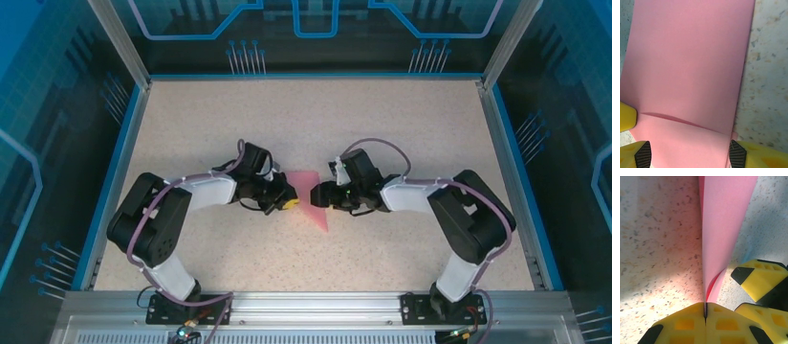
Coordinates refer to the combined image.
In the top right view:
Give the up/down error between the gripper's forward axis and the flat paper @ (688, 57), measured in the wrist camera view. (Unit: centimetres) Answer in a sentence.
You need 4.5 centimeters up.

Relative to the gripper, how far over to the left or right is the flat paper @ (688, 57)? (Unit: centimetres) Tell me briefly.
About 0.2 centimeters left, I think.

